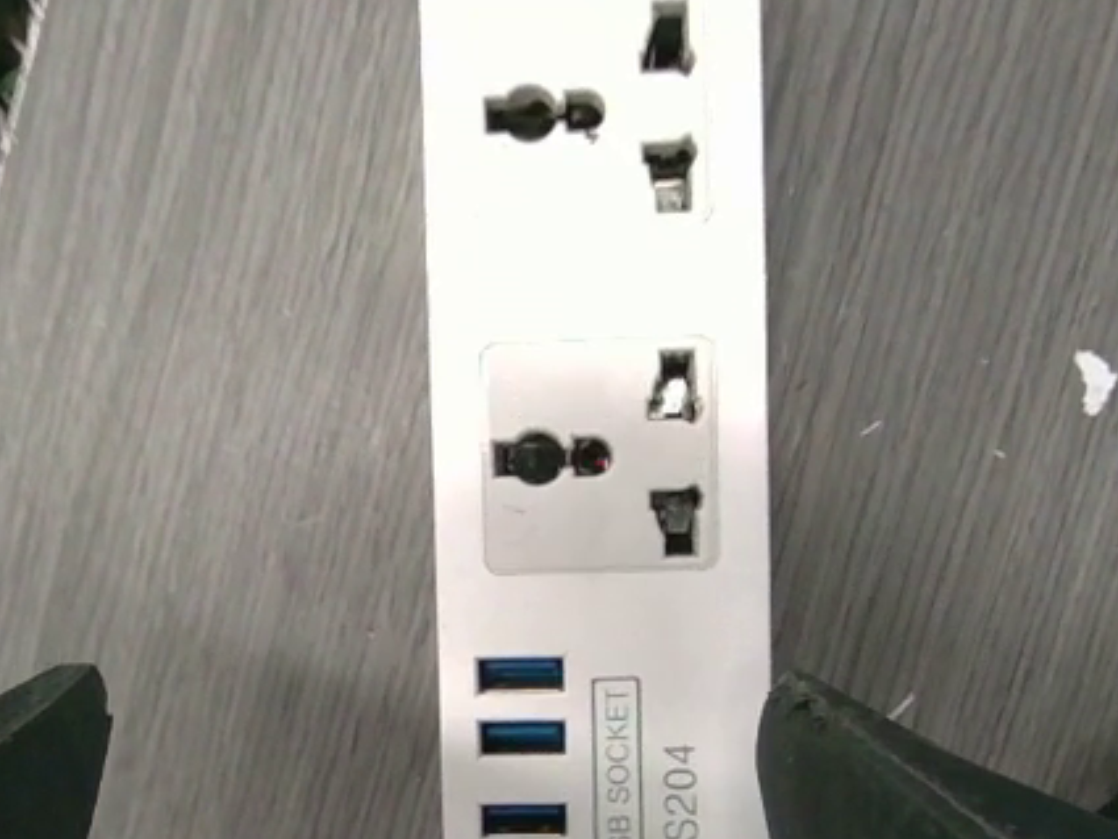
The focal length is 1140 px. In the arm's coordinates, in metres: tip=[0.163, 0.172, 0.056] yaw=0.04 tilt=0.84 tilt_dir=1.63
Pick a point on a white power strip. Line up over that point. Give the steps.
White power strip: pixel (585, 6)
Going straight down, the gripper lands at: (426, 676)
Offset right in the picture ≈ 0.023 m
Offset up in the picture ≈ 0.095 m
Picture right, in the arm's axes = (cos(yaw), sin(yaw)) = (cos(0.04), sin(0.04)) = (0.999, 0.040)
Picture up, in the arm's axes = (-sin(yaw), cos(yaw)) = (-0.040, 0.999)
Move = offset right · picture right + offset up · picture up = 0.023 · (0.999, 0.040) + 0.095 · (-0.040, 0.999) = (0.019, 0.096) m
New position = tip + move = (0.163, 0.172) + (0.019, 0.096) = (0.182, 0.268) m
Distance to move = √(0.019² + 0.096²) = 0.098 m
Already lined up (within 0.02 m)? 0.098 ≥ 0.02, so no
